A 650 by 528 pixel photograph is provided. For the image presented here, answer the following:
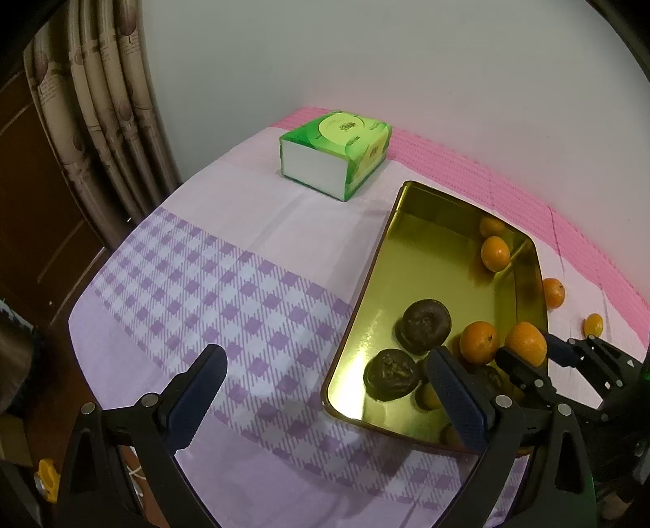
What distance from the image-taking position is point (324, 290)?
0.214 m

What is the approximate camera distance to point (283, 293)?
8.28 inches

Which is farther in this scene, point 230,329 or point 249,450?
point 230,329

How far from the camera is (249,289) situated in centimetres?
21.2

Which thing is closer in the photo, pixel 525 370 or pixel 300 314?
pixel 525 370

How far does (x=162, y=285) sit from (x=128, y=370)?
0.091 meters

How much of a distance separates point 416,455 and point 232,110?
78.1cm

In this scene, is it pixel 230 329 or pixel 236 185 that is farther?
pixel 236 185

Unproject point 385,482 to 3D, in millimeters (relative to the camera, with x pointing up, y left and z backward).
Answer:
(-159, -44, -127)

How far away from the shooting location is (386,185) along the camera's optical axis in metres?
0.313

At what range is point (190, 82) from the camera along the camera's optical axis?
527mm

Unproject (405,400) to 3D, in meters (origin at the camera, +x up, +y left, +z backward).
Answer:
(-0.104, -0.062, -0.166)

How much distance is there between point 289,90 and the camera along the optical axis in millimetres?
463

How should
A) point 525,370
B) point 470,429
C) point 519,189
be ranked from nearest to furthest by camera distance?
point 470,429, point 525,370, point 519,189

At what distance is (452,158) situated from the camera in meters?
0.386

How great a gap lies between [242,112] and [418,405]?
0.717m

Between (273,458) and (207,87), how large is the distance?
2.662 feet

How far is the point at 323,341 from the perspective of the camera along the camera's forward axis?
18.9 centimetres

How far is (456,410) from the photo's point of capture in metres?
0.072

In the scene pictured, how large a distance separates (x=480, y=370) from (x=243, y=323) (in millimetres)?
197

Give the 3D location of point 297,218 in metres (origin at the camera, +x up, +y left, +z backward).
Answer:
(0.049, 0.029, -0.266)

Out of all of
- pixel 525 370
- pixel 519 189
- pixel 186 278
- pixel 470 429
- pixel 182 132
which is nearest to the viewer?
pixel 470 429

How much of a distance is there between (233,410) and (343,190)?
24.4 centimetres
